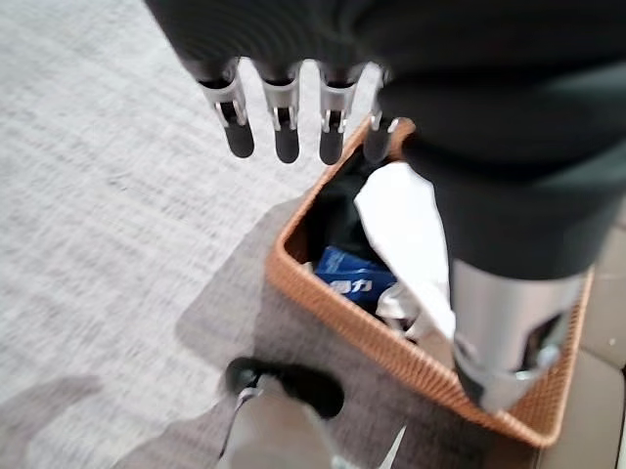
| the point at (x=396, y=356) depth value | 388 mm |
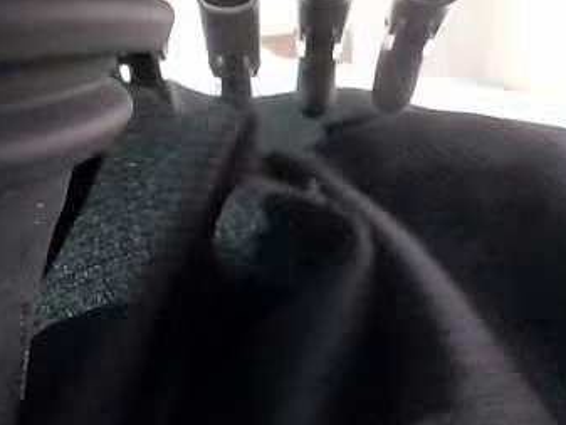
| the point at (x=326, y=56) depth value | 135 mm |
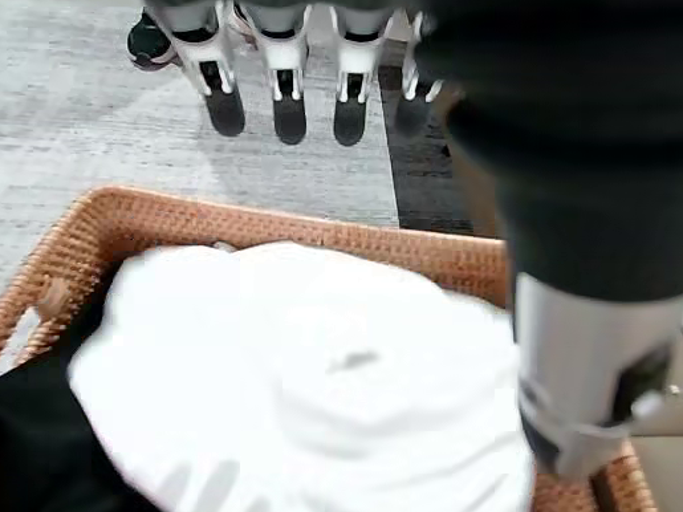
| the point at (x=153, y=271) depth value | 295 mm |
